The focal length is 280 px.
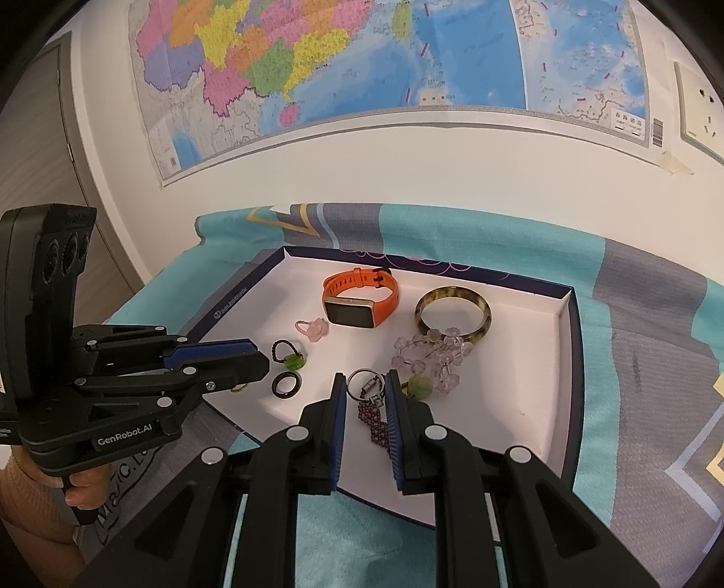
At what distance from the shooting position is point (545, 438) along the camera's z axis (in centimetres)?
12.9

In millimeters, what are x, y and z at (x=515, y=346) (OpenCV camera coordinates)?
(113, 25, 183)

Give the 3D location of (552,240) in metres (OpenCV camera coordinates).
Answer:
(0.188, -0.072, 0.222)

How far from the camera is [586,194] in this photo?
0.186 metres

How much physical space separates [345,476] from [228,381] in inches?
3.35

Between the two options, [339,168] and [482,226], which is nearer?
[482,226]

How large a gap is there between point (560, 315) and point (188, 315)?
395 millimetres

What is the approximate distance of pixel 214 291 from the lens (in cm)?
32.1

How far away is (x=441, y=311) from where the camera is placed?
0.222 m

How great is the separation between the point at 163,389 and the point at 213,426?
4.02 inches

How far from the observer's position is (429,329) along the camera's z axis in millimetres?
191

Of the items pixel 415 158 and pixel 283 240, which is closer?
pixel 415 158

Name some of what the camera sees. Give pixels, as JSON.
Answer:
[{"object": "map", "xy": [362, 68]}, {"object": "black ring", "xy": [286, 385]}]

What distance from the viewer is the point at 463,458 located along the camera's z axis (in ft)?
0.216

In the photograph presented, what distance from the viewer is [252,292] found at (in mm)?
275

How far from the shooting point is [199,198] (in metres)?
0.489

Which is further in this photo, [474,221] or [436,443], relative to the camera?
[474,221]

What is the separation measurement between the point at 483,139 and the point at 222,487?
1.004 feet
